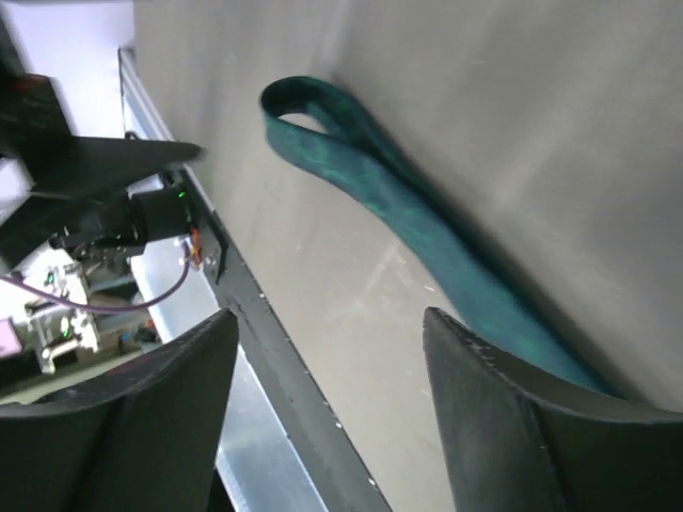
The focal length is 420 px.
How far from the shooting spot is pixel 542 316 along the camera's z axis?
0.594 feet

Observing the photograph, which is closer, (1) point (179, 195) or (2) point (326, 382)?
(2) point (326, 382)

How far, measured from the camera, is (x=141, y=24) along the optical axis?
531mm

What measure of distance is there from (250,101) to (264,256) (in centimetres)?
14.2

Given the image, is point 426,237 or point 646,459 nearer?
point 646,459

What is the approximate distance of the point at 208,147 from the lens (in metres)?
0.452

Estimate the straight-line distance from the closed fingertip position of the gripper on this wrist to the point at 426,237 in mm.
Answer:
82

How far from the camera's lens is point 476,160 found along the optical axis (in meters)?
0.190

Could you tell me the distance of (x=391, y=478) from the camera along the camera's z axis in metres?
0.322

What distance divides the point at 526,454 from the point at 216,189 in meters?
0.444

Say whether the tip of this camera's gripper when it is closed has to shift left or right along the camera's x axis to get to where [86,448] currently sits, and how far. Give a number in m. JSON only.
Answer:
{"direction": "left", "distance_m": 0.032}

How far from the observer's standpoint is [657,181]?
137mm

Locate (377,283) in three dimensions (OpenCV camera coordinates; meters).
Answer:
(0.023, 0.015, 0.273)

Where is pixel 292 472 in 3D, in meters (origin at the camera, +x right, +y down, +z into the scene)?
(-0.058, 0.254, 0.496)

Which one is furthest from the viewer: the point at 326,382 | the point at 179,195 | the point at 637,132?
the point at 179,195

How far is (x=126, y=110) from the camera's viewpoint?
2.268ft

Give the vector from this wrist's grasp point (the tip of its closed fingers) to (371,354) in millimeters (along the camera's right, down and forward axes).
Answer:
(26, 48, 150)

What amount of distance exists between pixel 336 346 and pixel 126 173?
0.642ft

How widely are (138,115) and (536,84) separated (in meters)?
0.642

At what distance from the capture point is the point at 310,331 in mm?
369

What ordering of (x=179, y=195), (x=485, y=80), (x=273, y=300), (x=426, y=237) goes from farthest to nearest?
(x=179, y=195), (x=273, y=300), (x=426, y=237), (x=485, y=80)

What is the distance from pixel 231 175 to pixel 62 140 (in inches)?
7.24

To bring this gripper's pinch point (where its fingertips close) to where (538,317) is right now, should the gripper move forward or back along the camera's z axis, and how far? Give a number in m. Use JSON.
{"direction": "forward", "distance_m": 0.029}

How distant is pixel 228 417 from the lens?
68.1 cm

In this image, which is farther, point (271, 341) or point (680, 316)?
point (271, 341)

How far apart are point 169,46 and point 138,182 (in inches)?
12.48

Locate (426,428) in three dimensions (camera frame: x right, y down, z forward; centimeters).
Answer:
(5.5, 10.9, 27.0)
